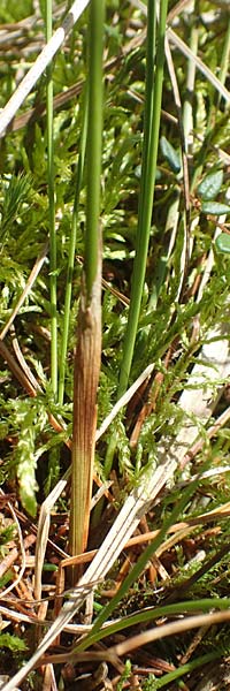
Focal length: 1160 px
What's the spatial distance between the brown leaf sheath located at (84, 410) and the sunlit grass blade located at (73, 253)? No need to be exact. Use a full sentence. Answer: As the crow flies, the brown leaf sheath located at (84, 410) to the sunlit grass blade located at (73, 253) is 4 cm.
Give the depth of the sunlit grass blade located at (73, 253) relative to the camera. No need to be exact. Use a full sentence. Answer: Along the camera's viewing axis, the sunlit grass blade located at (73, 253) is 22 cm out.
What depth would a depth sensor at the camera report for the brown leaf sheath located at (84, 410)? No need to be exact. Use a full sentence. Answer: Along the camera's viewing axis, the brown leaf sheath located at (84, 410) is 20 cm out.
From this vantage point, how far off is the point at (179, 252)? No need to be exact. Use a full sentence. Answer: The point at (179, 252) lies at roughly 25 cm from the camera.
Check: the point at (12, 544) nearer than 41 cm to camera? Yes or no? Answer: Yes.
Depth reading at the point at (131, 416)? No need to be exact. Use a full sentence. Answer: Looking through the camera, the point at (131, 416) is about 24 cm away.
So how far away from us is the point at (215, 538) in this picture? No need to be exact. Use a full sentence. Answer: Relative to the camera, the point at (215, 538) sits at a depth of 23 cm.
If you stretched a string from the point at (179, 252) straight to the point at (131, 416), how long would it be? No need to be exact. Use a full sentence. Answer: distance from the point at (179, 252) to the point at (131, 416) is roughly 4 cm
